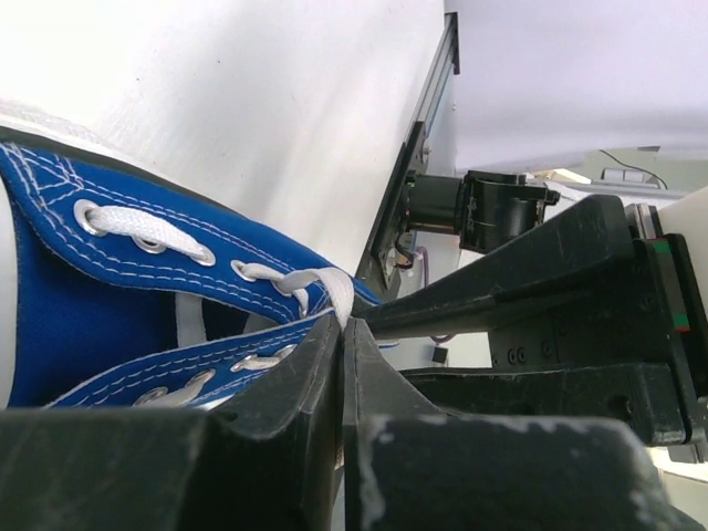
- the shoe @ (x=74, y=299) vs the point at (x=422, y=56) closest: The shoe @ (x=74, y=299).
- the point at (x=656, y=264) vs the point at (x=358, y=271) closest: The point at (x=656, y=264).
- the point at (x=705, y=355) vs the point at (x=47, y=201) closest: The point at (x=47, y=201).
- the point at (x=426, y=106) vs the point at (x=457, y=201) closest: The point at (x=457, y=201).
